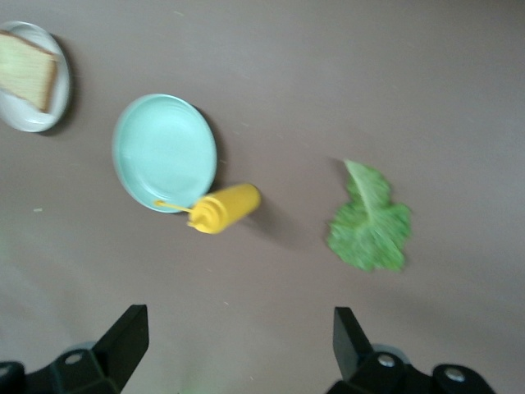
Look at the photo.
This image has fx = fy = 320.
For a robot that picked up the leaf, which way would it carry it to reach the yellow squeeze bottle, left or right in the frame?
Answer: Left.
Which vertical direction in image space increases the gripper's clearance from the yellow squeeze bottle?
Answer: Down.
